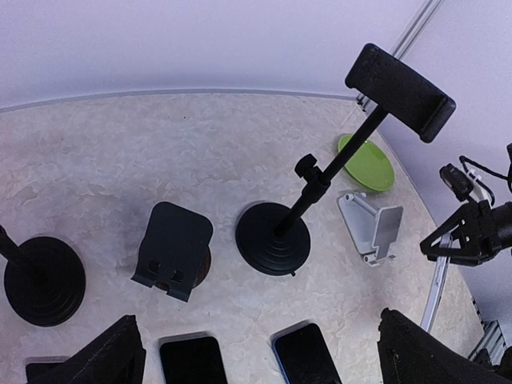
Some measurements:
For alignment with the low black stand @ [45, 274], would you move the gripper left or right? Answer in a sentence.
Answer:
To grasp the low black stand @ [45, 274], the jaws have to slide left.
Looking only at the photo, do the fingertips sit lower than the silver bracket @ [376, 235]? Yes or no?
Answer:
Yes.
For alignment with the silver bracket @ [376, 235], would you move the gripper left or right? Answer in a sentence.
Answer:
To grasp the silver bracket @ [376, 235], the jaws have to slide right.
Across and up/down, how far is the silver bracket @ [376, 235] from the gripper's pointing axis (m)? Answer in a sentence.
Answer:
In the tool frame, pointing the fingers straight at the silver bracket @ [376, 235] calls for a shift of 0.188 metres right and 0.156 metres down.
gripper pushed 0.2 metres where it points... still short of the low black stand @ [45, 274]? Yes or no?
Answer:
No
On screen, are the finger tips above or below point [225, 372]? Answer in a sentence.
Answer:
In the frame, the finger tips are above point [225, 372].
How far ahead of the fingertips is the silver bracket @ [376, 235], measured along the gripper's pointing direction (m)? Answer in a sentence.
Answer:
Counting only the direction the gripper points, the silver bracket @ [376, 235] is ahead of the jaw tips by 0.279 metres.
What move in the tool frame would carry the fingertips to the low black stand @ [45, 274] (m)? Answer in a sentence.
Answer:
In the end effector's own frame, reaching the low black stand @ [45, 274] takes a move of 0.249 metres left, 0.112 metres down and 0.128 metres forward.
